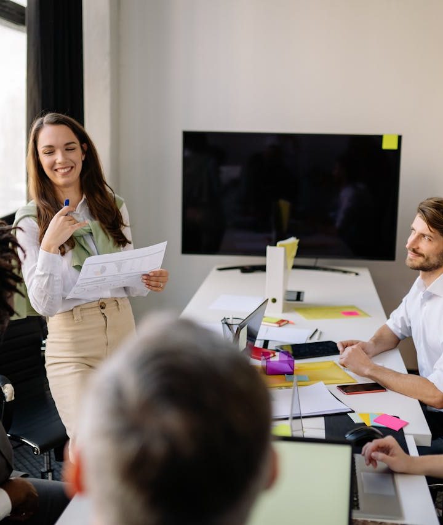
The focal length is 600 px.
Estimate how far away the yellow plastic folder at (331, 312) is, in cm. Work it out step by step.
Edge pixels: (296, 312), (366, 313)
True size ≈ 32.4 cm
Size in the image = √((366 - 296)² + (313 - 312)²) = 70 px
Distance = focal length × true size / size in the image = 600 × 32.4 / 70 = 277.7 cm
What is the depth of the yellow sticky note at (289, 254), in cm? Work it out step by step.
Edge pixels: (289, 237), (289, 270)
True size ≈ 15.7 cm
Size in the image = 270 - 237 = 33 px
Distance = focal length × true size / size in the image = 600 × 15.7 / 33 = 285.5 cm
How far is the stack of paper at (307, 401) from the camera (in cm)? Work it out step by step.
Edge pixels: (272, 416), (348, 407)
True size ≈ 22.2 cm
Size in the image = √((348 - 272)² + (416 - 407)²) = 77 px
Distance = focal length × true size / size in the image = 600 × 22.2 / 77 = 173.0 cm
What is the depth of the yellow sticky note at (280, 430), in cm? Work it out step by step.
Edge pixels: (272, 430), (291, 430)
True size ≈ 5.0 cm
Size in the image = 291 - 272 = 19 px
Distance = focal length × true size / size in the image = 600 × 5.0 / 19 = 157.9 cm
